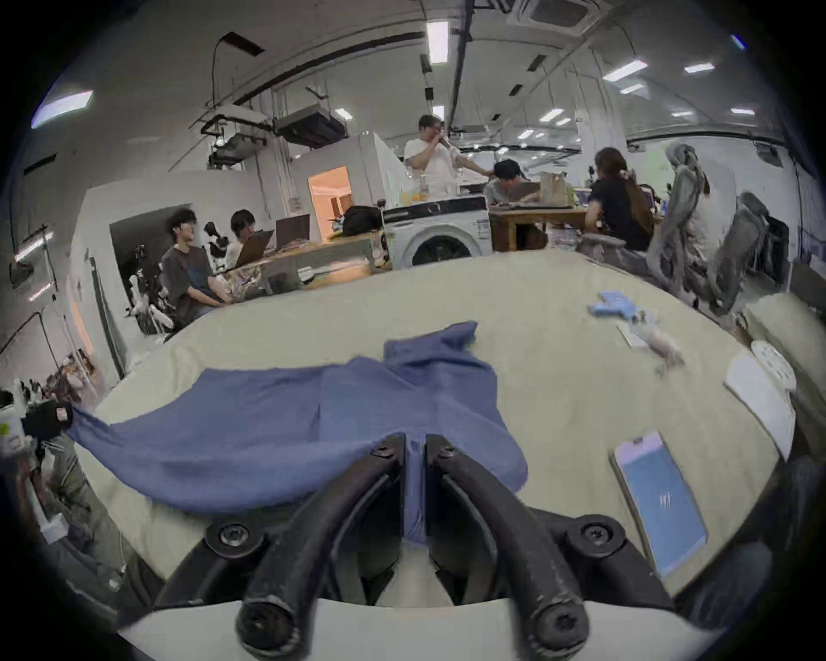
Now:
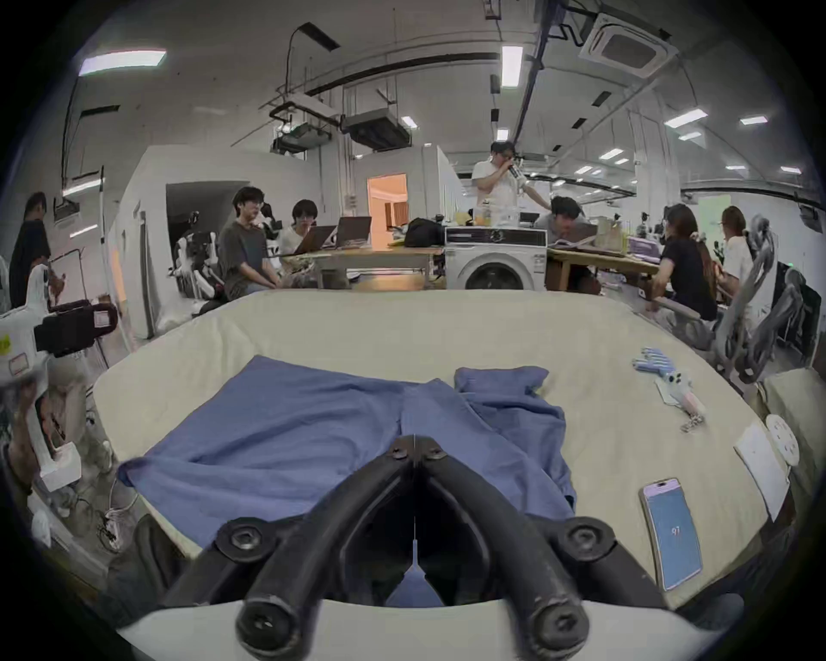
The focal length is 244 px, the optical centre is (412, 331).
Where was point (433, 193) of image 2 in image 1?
[376, 181]
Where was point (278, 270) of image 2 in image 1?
[227, 286]
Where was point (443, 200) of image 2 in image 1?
[387, 186]
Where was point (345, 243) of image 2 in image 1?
[286, 245]
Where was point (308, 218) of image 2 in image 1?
[250, 228]
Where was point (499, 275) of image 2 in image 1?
[447, 248]
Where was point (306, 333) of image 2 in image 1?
[249, 340]
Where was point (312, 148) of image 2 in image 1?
[248, 157]
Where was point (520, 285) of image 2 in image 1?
[468, 253]
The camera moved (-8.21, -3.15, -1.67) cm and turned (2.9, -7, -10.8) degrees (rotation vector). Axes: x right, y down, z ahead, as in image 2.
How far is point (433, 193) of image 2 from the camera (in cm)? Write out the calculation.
In image 1: (376, 181)
Lens distortion: too large to triangulate
Depth ≈ 556.3 cm
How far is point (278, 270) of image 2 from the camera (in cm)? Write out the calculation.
In image 1: (227, 286)
Lens distortion: too large to triangulate
Depth ≈ 168.9 cm
